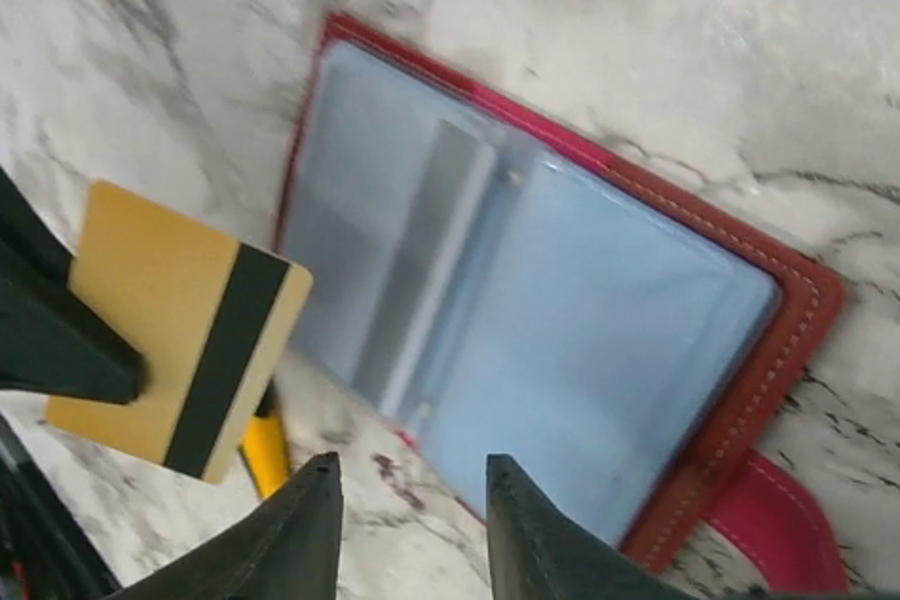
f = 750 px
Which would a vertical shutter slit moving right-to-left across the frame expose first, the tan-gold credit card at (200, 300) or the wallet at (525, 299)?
The wallet
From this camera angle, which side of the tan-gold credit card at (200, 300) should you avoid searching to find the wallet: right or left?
Left
